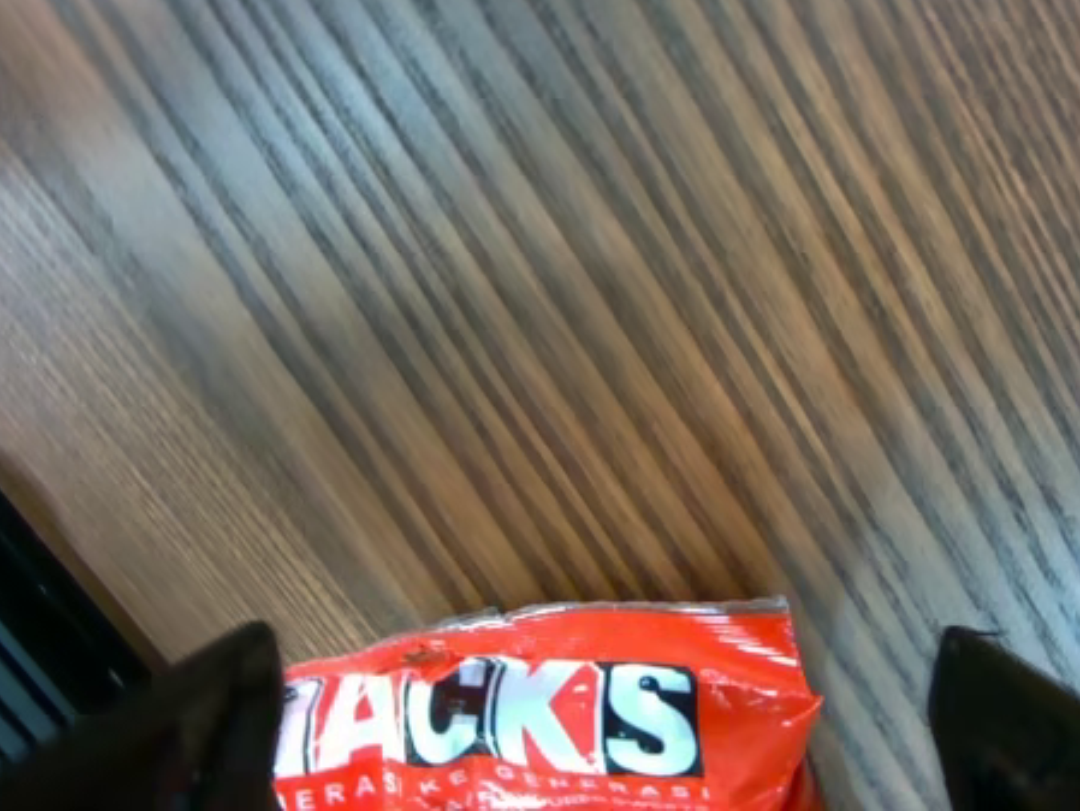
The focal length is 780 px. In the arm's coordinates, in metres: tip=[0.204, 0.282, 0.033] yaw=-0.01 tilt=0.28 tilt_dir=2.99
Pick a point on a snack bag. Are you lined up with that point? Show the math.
Snack bag: at (566, 701)
Spot straight below the gripper: (678, 482)
Gap right in the picture ≈ -0.011 m
Gap up in the picture ≈ -0.023 m
Picture right, in the arm's axes = (cos(yaw), sin(yaw)) = (cos(-0.01), sin(-0.01)) = (1.000, -0.010)
Picture up, in the arm's axes = (-sin(yaw), cos(yaw)) = (0.010, 1.000)
Move = gap right * picture right + gap up * picture up = -0.011 * (1.000, -0.010) + (-0.023) * (0.010, 1.000) = (-0.011, -0.023) m
Goal = tip + move = (0.204, 0.282) + (-0.011, -0.023) = (0.193, 0.259) m
Length of the move = sqrt((-0.011)^2 + (-0.023)^2) = 0.025 m
Lined up (within 0.02 m)? 0.025 >= 0.02, so no
